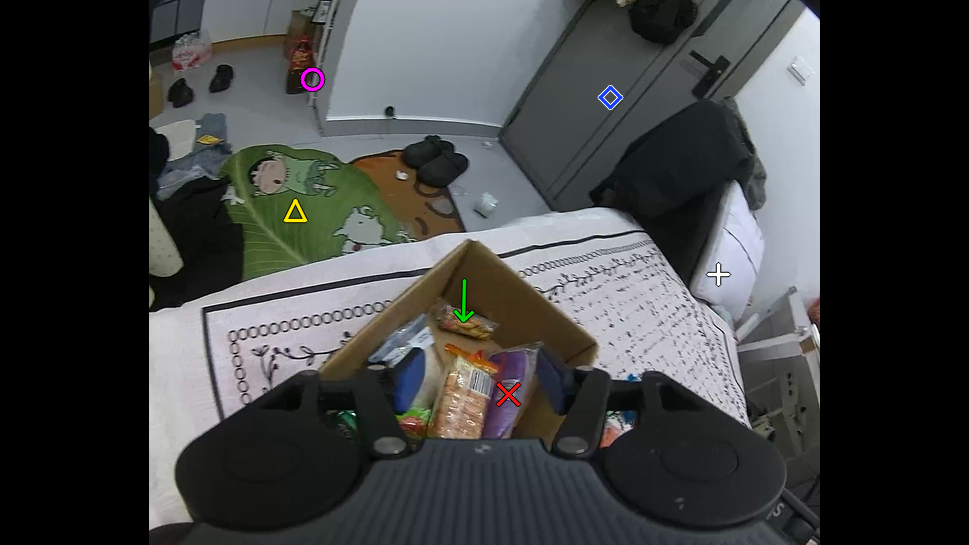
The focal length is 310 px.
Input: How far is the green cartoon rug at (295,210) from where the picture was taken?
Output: 806 mm
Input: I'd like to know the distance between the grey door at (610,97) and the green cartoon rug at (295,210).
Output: 1239 mm
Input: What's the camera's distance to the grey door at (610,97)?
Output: 1040 mm
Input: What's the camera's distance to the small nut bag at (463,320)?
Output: 306 mm
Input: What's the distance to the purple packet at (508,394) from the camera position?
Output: 243 mm
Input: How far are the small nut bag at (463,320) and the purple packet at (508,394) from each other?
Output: 91 mm
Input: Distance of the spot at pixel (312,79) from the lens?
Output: 1007 mm
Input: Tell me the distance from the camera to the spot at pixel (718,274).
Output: 545 mm
